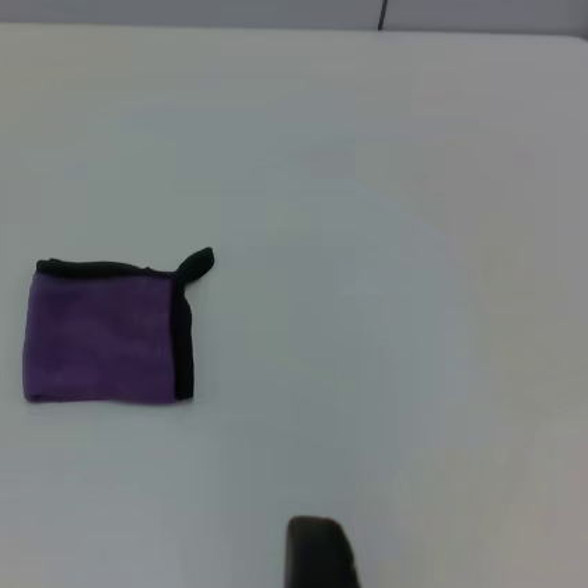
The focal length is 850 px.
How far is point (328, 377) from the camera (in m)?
0.57
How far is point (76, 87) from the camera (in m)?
0.73
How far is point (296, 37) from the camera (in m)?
0.76
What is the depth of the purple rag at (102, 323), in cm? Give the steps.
Physical span ≈ 11.1 cm
Edge pixels: (26, 322), (189, 326)
Apparent span = √((189 − 26)² + (326 − 322)²) = 163 px
Depth = focal length × physical span ÷ apparent span = 850 × 11.1 ÷ 163 = 57.9 cm
